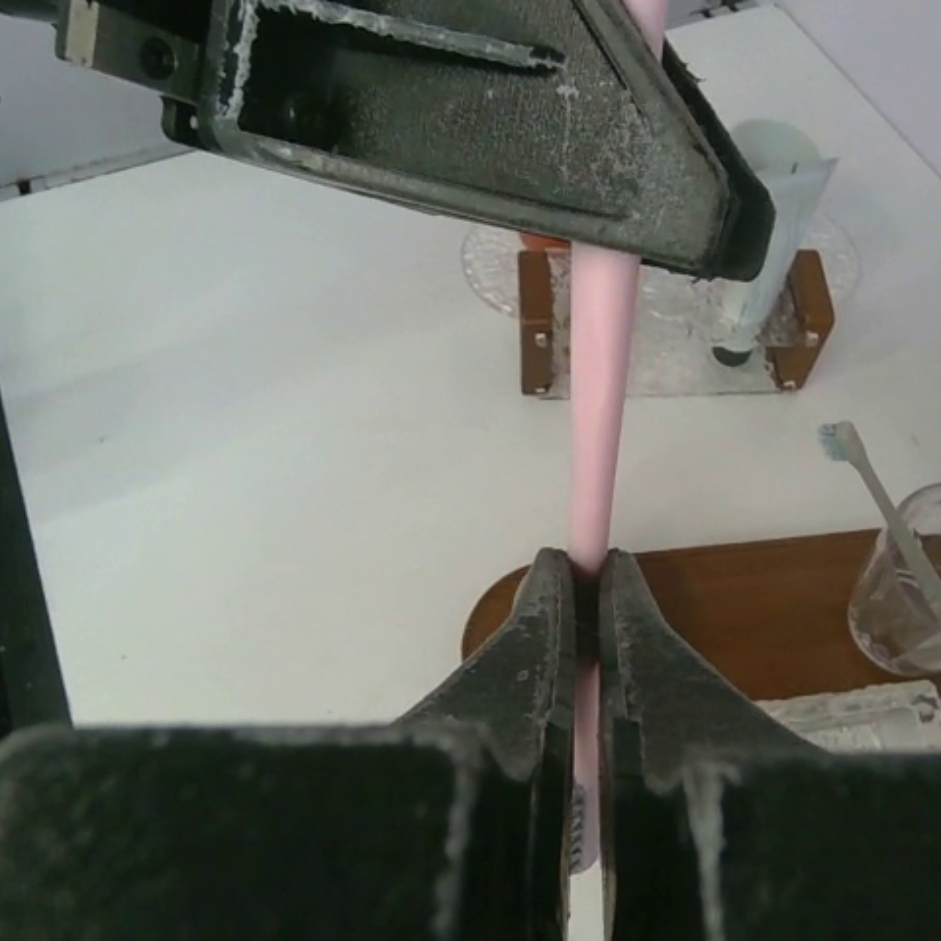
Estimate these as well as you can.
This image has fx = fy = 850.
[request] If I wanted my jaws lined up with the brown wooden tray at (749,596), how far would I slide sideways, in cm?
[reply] Close to 8.6 centimetres to the right.
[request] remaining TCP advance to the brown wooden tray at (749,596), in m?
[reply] Looks like 0.162 metres.
